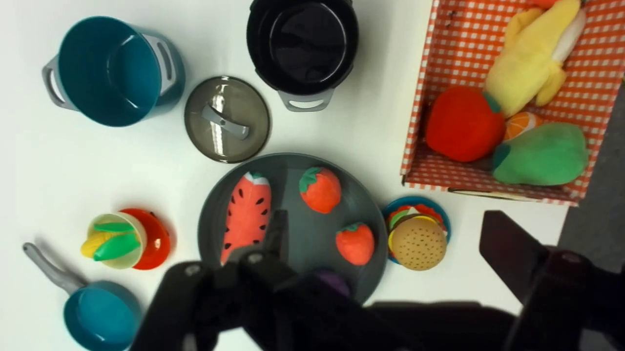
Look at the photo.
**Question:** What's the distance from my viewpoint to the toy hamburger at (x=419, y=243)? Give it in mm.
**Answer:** approx. 415 mm

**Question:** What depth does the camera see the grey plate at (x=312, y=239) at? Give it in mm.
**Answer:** approx. 486 mm

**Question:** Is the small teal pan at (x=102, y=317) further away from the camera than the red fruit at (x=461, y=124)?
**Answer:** yes

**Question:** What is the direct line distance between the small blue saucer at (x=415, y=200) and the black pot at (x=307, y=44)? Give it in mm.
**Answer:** approx. 236 mm

